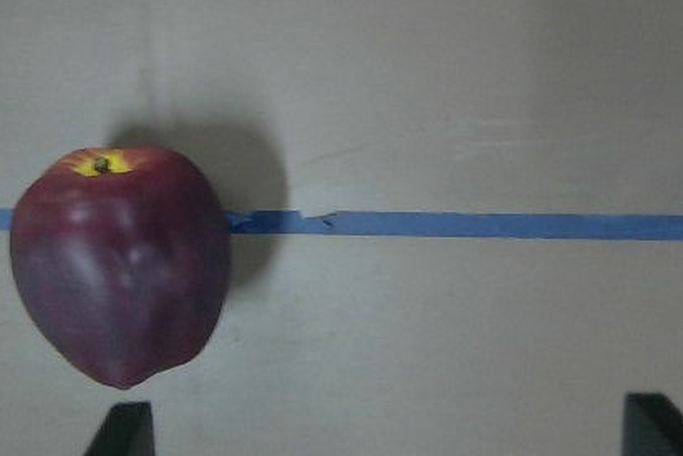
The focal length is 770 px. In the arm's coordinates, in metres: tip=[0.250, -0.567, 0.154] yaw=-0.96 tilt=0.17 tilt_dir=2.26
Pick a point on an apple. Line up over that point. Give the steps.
Apple: at (118, 232)
Going straight down, the gripper lands at: (419, 237)
Gap right in the image ~ -0.099 m
Gap up in the image ~ 0.014 m
Image right, in the arm's axes = (cos(yaw), sin(yaw)) = (cos(-0.96), sin(-0.96)) = (0.574, -0.819)
Image up, in the arm's axes = (-sin(yaw), cos(yaw)) = (0.819, 0.574)
Move = gap right * image right + gap up * image up = -0.099 * (0.574, -0.819) + 0.014 * (0.819, 0.574) = (-0.045, 0.089) m
New position = tip + move = (0.250, -0.567) + (-0.045, 0.089) = (0.205, -0.478) m
Length of the move = sqrt((-0.045)**2 + 0.089**2) = 0.100 m
Lined up before moving (within 0.02 m)? 0.100 >= 0.02, so no
